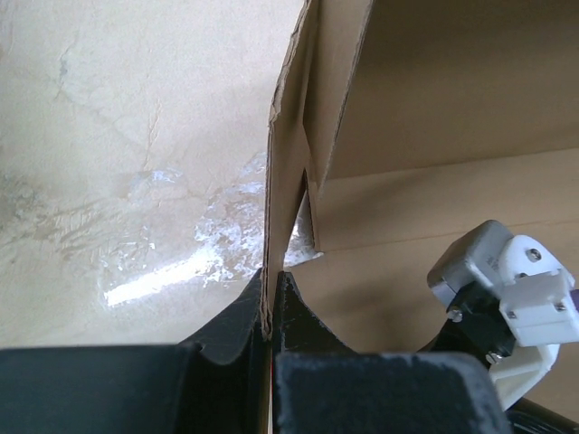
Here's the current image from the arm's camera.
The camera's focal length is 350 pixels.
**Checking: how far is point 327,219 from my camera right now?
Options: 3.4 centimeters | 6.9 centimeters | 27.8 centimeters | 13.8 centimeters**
27.8 centimeters

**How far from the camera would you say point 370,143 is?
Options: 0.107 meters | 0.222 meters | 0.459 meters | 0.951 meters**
0.222 meters

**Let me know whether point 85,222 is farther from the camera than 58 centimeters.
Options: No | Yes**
No

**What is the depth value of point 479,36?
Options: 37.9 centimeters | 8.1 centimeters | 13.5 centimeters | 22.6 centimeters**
13.5 centimeters

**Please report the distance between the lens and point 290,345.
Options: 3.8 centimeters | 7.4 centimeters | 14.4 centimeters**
7.4 centimeters

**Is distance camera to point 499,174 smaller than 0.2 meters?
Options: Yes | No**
No

